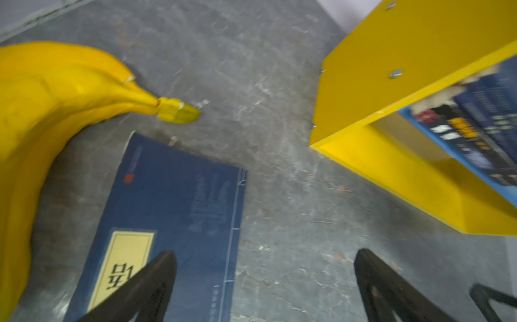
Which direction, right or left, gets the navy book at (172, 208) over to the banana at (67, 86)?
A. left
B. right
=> A. left
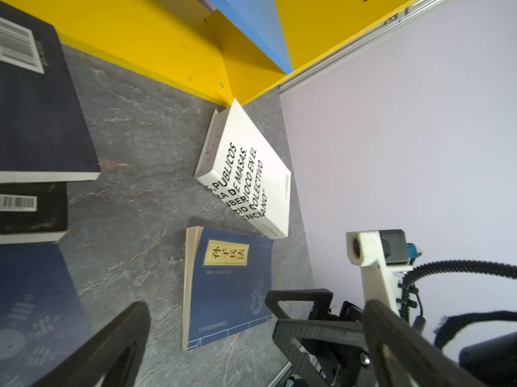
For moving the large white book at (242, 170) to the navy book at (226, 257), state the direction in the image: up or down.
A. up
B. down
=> B. down
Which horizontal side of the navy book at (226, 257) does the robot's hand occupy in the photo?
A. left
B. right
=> B. right
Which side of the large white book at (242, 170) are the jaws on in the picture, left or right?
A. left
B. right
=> B. right
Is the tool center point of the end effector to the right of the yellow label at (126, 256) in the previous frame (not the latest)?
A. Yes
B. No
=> A. Yes
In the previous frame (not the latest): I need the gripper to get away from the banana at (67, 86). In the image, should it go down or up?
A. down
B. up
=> A. down
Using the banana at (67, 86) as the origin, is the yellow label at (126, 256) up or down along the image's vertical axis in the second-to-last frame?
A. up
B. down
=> B. down
